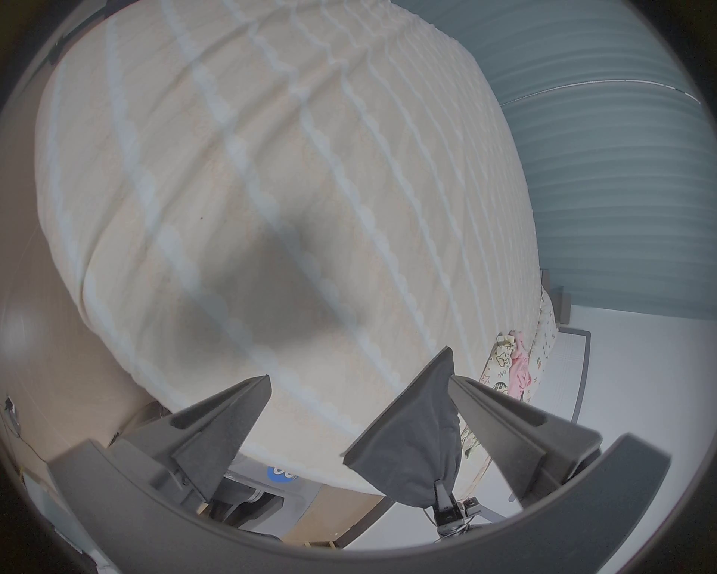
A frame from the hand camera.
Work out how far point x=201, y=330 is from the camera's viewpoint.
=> Approx. 10.9 centimeters.
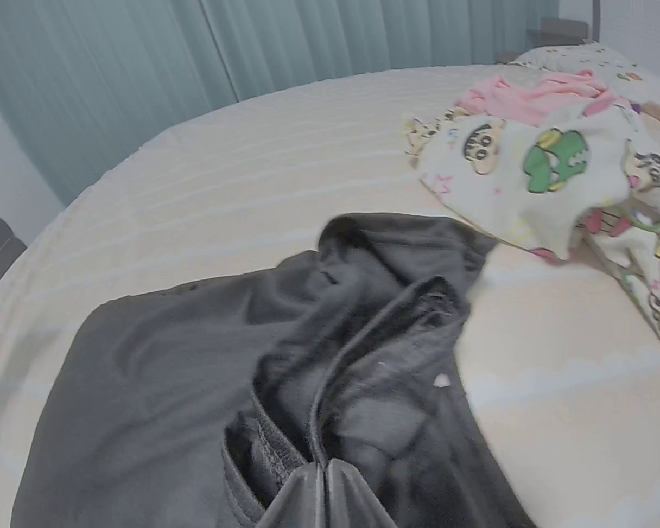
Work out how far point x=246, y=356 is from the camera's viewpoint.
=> Approx. 13.8 centimeters.
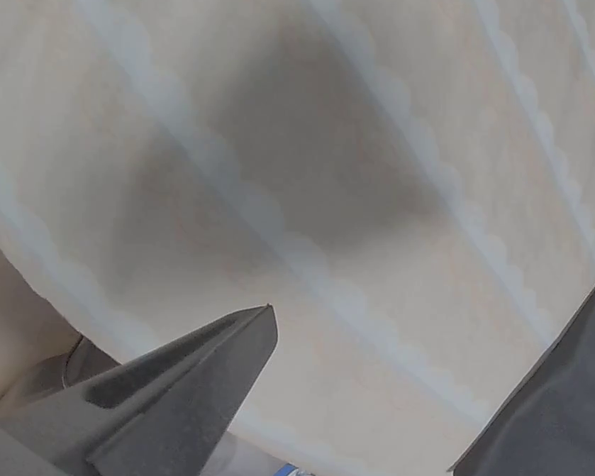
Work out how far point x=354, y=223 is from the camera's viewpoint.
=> Approx. 16.6 centimeters.
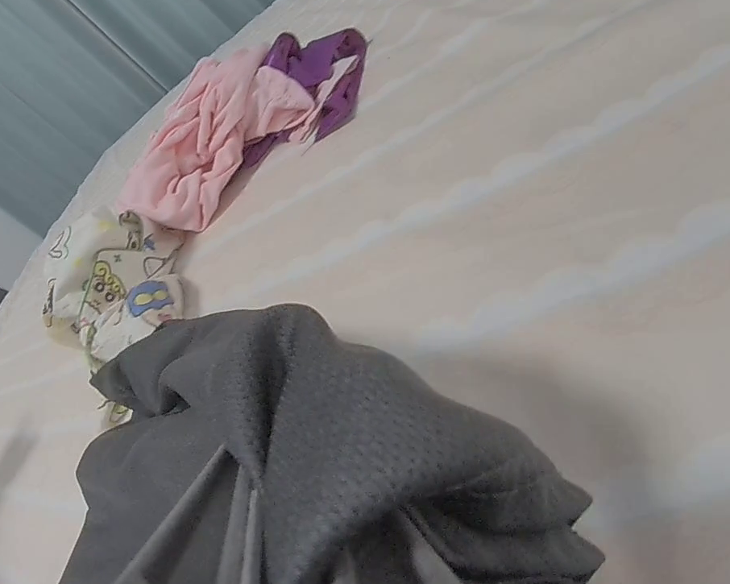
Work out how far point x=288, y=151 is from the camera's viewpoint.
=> Approx. 37.3 centimeters.
